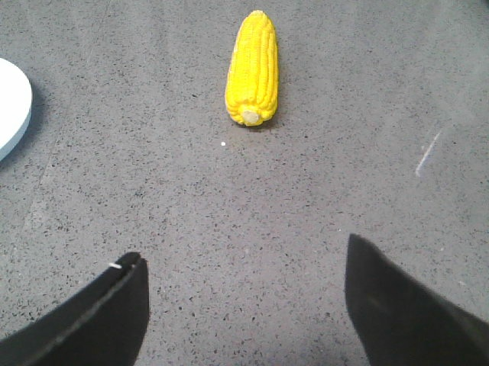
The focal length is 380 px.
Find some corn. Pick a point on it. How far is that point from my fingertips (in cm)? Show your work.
Where the fingertips would meet: pixel (251, 277), depth ≈ 11.7 cm
Corn: pixel (252, 88), depth ≈ 34.8 cm
Ahead = object depth − fingertip depth = 34.8 − 11.7 = 23.1 cm
Right of the fingertips ≈ 0.7 cm
Down from the fingertips ≈ -11.2 cm
Total distance = √(ahead² + right² + down²) = √(23.1² + 0.7² + (-11.2)²) = 25.7 cm
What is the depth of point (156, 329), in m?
0.259
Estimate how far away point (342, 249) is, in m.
0.300
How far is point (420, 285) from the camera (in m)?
0.089
